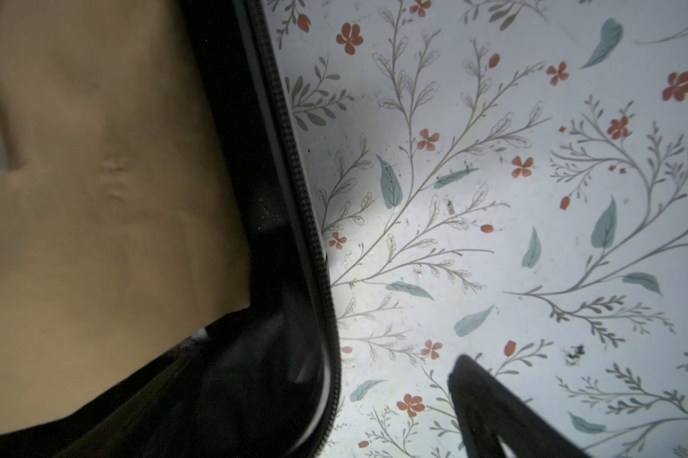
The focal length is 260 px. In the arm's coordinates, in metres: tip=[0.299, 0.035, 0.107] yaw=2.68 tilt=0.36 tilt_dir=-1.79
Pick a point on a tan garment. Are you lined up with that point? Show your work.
Tan garment: at (111, 249)
Where the gripper would land: (323, 369)
Error right in the picture ≈ -0.074 m
Error up in the picture ≈ 0.043 m
Picture right, in the arm's axes = (cos(yaw), sin(yaw)) = (cos(2.68), sin(2.68)) = (-0.895, 0.445)
Picture up, in the arm's axes = (-sin(yaw), cos(yaw)) = (-0.445, -0.895)
Move = error right × picture right + error up × picture up = -0.074 × (-0.895, 0.445) + 0.043 × (-0.445, -0.895) = (0.047, -0.071) m
Target = tip + move = (0.299, 0.035) + (0.047, -0.071) = (0.346, -0.036) m
Length of the move = √(0.047² + (-0.071)²) = 0.085 m
Lined up (within 0.02 m)? 0.085 ≥ 0.02, so no
